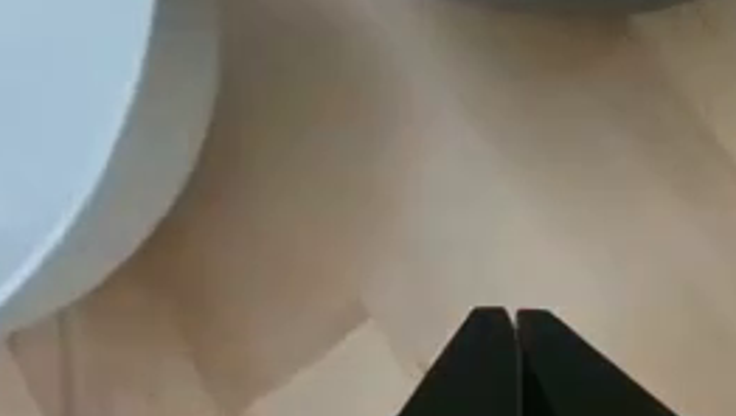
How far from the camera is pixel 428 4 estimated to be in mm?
233

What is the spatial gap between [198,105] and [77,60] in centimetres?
6.6

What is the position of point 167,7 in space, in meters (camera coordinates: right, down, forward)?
(-0.038, -0.038, 0.175)

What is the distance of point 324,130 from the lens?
0.779ft

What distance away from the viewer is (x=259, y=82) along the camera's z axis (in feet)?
0.809

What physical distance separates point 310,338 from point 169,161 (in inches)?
2.48

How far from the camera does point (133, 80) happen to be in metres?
0.168

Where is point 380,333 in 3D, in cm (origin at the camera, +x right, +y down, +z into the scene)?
(0.4, 3.0, 22.4)

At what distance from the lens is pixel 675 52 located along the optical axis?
0.685 feet

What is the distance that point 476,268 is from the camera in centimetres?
21.7

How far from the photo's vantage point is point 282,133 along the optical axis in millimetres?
242

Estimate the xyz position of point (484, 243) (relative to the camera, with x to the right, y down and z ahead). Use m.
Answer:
(0.029, 0.008, 0.218)

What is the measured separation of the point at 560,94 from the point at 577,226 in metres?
0.033

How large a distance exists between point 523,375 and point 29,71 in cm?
20.4

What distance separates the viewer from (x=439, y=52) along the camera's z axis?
23.0 centimetres

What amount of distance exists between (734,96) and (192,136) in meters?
0.122

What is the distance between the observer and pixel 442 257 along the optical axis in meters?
0.221
